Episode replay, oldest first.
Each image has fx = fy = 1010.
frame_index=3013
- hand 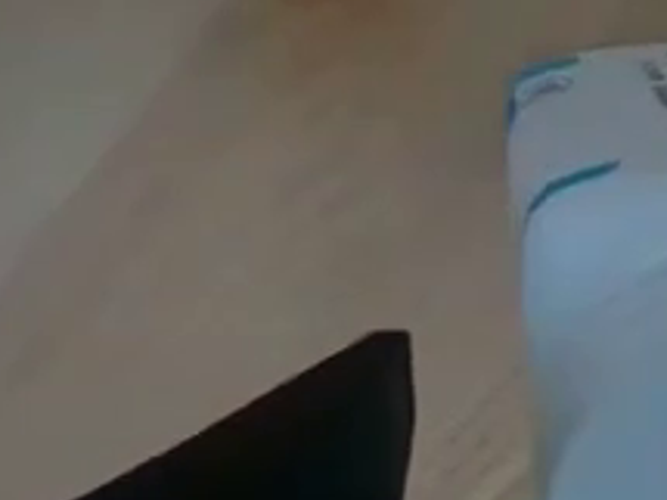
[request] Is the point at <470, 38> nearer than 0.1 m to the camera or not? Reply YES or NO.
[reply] NO
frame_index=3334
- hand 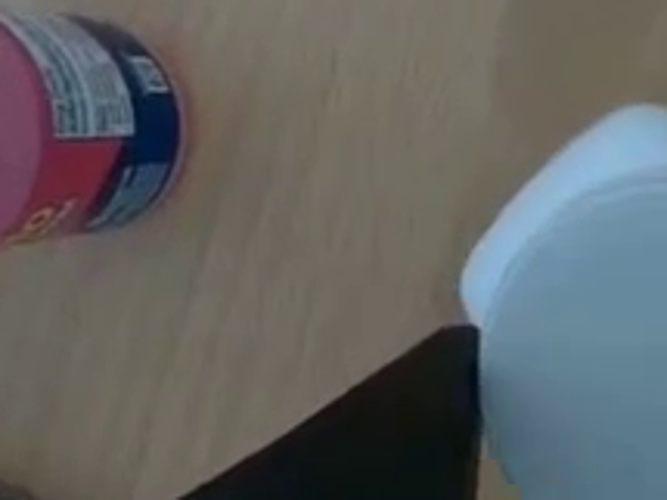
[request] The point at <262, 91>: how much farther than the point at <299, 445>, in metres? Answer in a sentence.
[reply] Depth-wise, the point at <262, 91> exceeds the point at <299, 445> by 0.107 m.
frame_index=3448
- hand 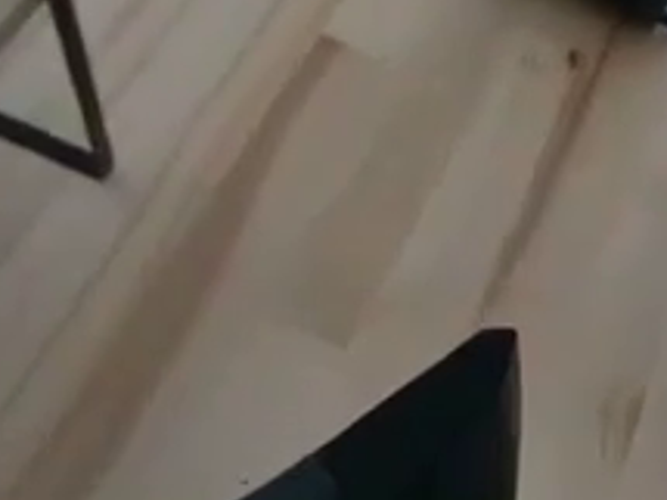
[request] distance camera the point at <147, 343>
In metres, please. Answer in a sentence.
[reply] The point at <147, 343> has a depth from the camera of 0.481 m.
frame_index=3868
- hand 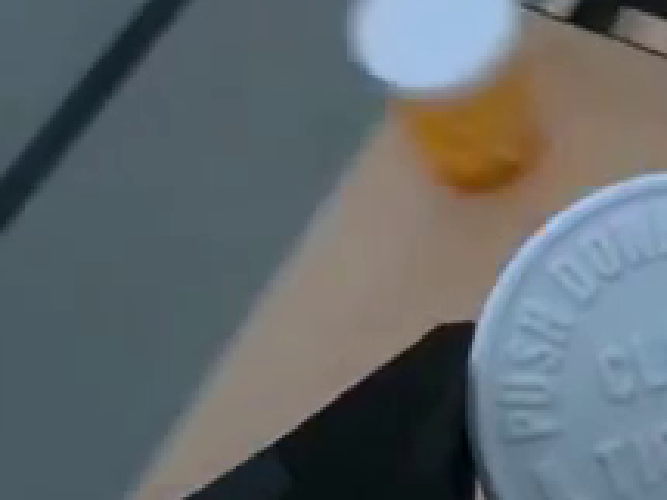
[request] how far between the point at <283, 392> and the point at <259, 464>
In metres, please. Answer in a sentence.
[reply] The point at <283, 392> and the point at <259, 464> are 0.238 m apart.
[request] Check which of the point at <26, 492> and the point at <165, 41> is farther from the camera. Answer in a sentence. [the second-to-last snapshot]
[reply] Checking the point at <26, 492> against the point at <165, 41>, the farther from the camera turns out to be the point at <165, 41>.
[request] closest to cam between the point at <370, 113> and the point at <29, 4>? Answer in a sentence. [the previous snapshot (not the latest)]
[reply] Of the point at <370, 113> and the point at <29, 4>, the one in front from the camera's view is the point at <29, 4>.
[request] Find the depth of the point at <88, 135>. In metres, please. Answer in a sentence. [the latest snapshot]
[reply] In camera coordinates, the point at <88, 135> has a depth of 1.711 m.
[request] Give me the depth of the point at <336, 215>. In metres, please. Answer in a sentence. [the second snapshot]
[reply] The distance between the lens and the point at <336, 215> is 0.186 m.
